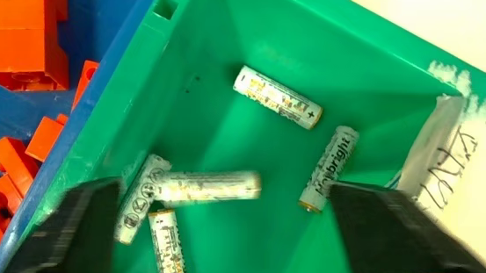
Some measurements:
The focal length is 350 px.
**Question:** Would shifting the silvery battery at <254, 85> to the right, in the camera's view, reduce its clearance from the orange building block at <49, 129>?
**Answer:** no

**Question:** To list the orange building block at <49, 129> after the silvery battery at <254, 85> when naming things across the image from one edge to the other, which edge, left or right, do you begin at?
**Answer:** right

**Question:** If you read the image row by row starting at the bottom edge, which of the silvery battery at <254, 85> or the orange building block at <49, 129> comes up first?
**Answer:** the orange building block

